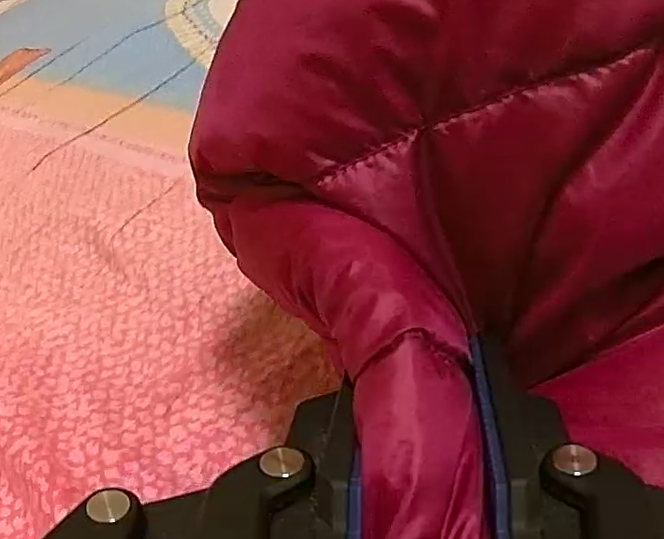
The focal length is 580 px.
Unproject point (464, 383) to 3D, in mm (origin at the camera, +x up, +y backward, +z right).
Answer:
(-19, -93, 21)

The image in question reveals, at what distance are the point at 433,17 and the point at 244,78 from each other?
1.64 inches

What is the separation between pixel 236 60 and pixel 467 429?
85 millimetres

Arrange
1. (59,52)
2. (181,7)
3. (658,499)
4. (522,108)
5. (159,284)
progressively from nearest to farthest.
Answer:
(658,499) < (522,108) < (159,284) < (59,52) < (181,7)

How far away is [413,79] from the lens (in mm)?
94

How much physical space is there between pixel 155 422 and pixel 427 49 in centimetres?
16.5

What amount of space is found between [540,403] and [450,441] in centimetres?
1.6

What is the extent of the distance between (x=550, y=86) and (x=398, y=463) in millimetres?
66

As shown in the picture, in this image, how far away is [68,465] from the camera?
0.601 ft

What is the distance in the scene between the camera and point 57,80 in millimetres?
403

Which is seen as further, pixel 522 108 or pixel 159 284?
pixel 159 284

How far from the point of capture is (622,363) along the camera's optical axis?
4.03 inches

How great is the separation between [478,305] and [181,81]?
0.35 metres

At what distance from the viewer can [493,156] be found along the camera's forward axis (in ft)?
0.31

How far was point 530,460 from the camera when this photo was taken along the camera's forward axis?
74 millimetres

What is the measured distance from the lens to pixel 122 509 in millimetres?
71

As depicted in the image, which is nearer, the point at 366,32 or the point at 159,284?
the point at 366,32

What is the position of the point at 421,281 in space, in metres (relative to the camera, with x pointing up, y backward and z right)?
(-0.002, -0.101, 0.016)

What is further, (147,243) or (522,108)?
(147,243)

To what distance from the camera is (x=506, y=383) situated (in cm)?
8.9

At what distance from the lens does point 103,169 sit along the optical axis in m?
0.32

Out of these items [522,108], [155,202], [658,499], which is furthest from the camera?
[155,202]

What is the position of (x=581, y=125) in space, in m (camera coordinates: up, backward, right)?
(0.024, -0.090, 0.043)
